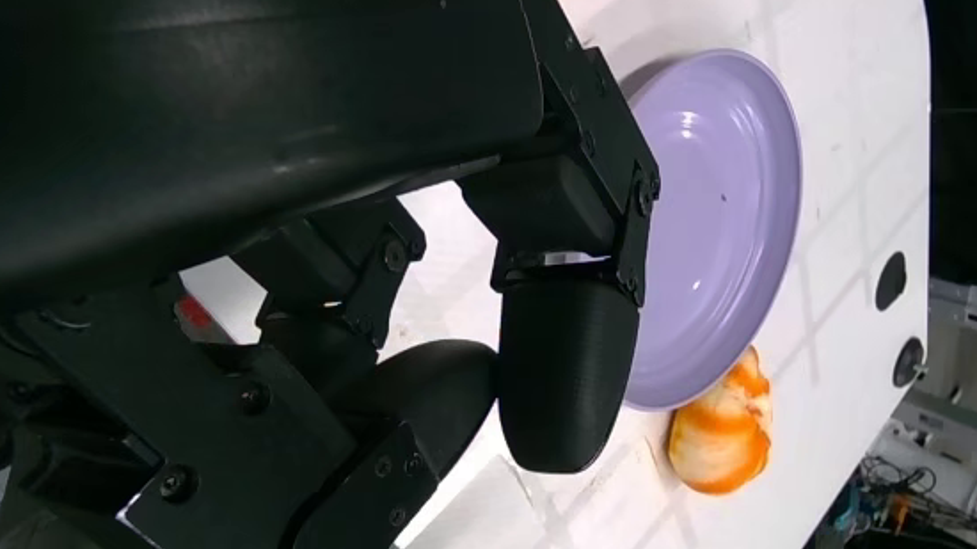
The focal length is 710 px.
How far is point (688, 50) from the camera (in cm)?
37.0
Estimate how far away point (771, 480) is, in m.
0.62
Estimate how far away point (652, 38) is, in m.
0.35
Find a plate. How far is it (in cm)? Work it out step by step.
Position in the image: (734, 190)
Edge pixels: (711, 50), (713, 382)
Apparent span = √((713 − 711)² + (382 − 50)²) = 332 px
True span ≈ 20.0 cm
Depth = focal length × true span ÷ apparent span = 710 × 20.0 ÷ 332 = 42.8 cm
